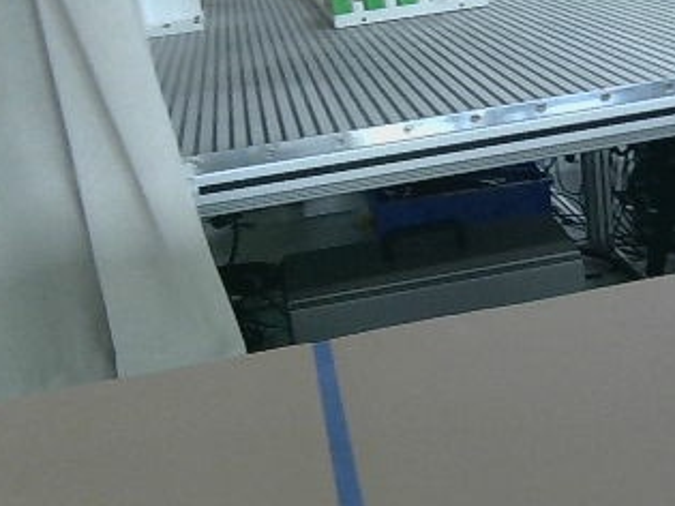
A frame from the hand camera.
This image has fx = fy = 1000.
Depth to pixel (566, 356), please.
Approximately 50 centimetres.
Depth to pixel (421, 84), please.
Approximately 131 centimetres.
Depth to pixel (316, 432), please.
Approximately 47 centimetres.
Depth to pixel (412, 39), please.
Approximately 165 centimetres.
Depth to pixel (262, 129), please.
Approximately 119 centimetres.
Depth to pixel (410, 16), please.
Approximately 188 centimetres.
